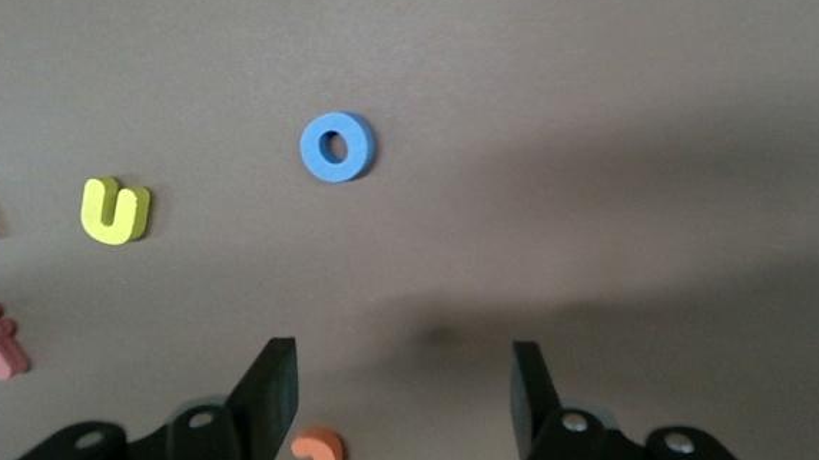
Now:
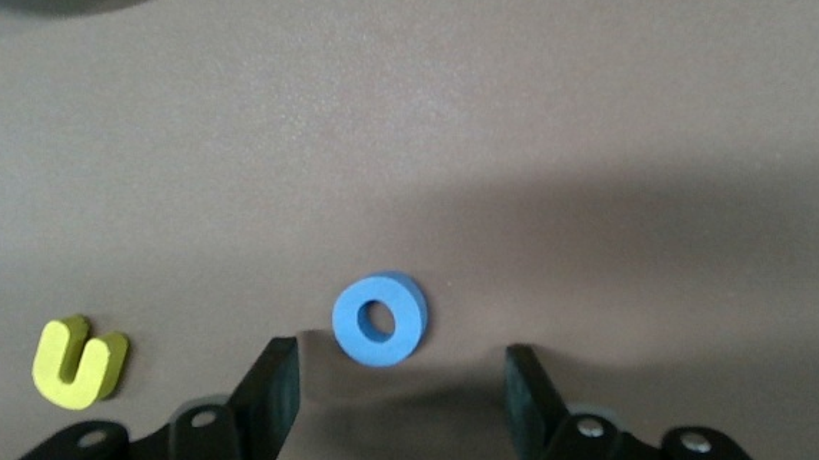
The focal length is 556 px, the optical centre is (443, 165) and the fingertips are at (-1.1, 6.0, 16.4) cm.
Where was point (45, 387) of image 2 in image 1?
[91, 230]
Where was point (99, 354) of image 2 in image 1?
[129, 199]
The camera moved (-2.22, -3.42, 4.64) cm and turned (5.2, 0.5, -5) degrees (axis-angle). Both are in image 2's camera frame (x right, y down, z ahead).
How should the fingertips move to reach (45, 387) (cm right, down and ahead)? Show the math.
Same point in image 1: (91, 230)
Lens distortion: small
With the camera's turn undone = (91, 230) rotated by (-5.2, -0.5, 5) degrees = (73, 250)
Parallax in y = 250 - 387 = -137 px
Pixels from centre = 250 - 165 = 85 px
Depth = (focal length · move down - pixels from centre · move ahead) / parallax = (556 · (-3.42) - 85 · 4.64) / (-137) = (-1901.52 - 394.4) / (-137) = -2295.92 / (-137) = 16.8 cm
Right of the camera ≈ -12.2 cm
Down from the camera ≈ 6.8 cm
Offset = (right, down, depth) - fingertips = (-12.2, 6.8, 16.8) - (-1.1, 6.0, 16.4) = (-11.1, 0.8, 0.4) cm
Is that point where the fingertips would close? no
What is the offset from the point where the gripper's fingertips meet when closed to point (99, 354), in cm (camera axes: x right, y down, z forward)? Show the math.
Same point in image 1: (129, 199)
Lens distortion: small
With the camera's turn undone = (129, 199) rotated by (-5.2, -0.5, 5) degrees = (116, 222)
Parallax in y = 222 - 354 = -132 px
Pixels from centre = 222 - 165 = 57 px
Depth = (focal length · move down - pixels from centre · move ahead) / parallax = (556 · (-3.42) - 57 · 4.64) / (-132) = (-1901.52 - 264.48) / (-132) = -2166 / (-132) = 16.4 cm
Right of the camera ≈ -10.3 cm
Down from the camera ≈ 5.6 cm
Offset = (right, down, depth) - fingertips = (-10.3, 5.6, 16.4) - (-1.1, 6.0, 16.4) = (-9.2, -0.4, 0.0) cm
Is that point where the fingertips would close? no
